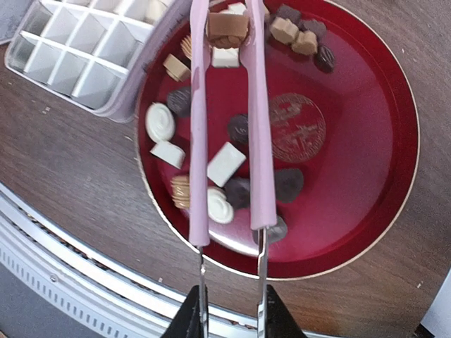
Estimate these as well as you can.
Sorting detections by x ascending, would the red plate at (345,124) come before or after an object sitting exactly at the image centre?
after
From the camera's view, if a tape measure were pulled out from the gripper to reach the dark chocolate at (289,179), which way would it extend, right or left?
right
In photo terms, if a rope tied to the red plate at (345,124) is pulled rightwards, does the red plate at (345,124) move toward the centre or away from the centre?
away from the centre
